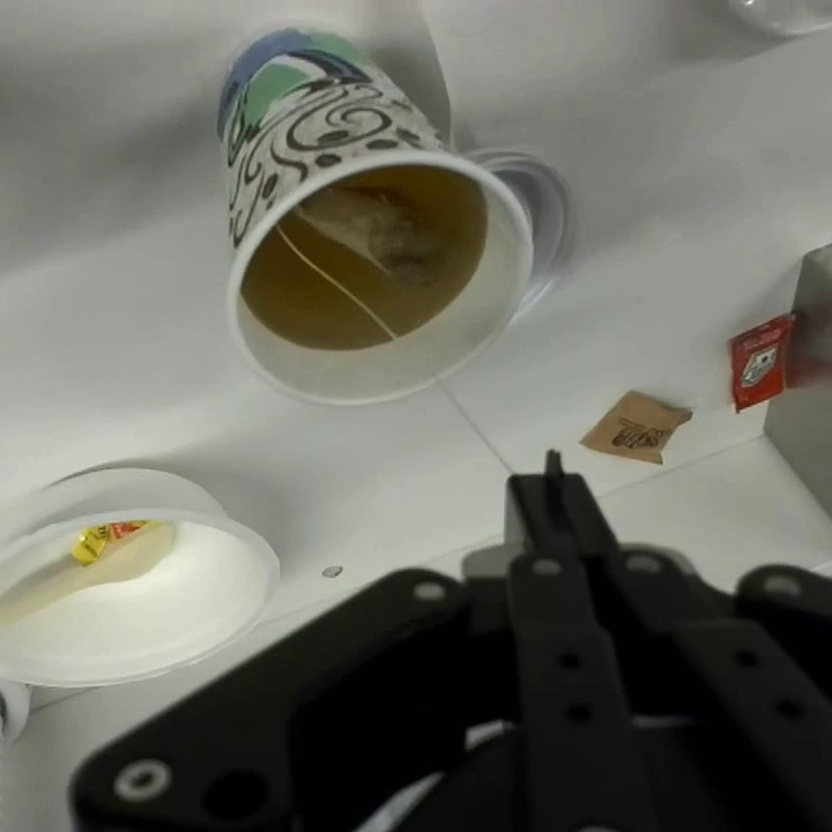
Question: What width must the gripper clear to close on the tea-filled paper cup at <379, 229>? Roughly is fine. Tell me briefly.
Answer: About 11 centimeters.

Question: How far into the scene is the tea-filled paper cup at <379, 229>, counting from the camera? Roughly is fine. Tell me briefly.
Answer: 29 centimeters.

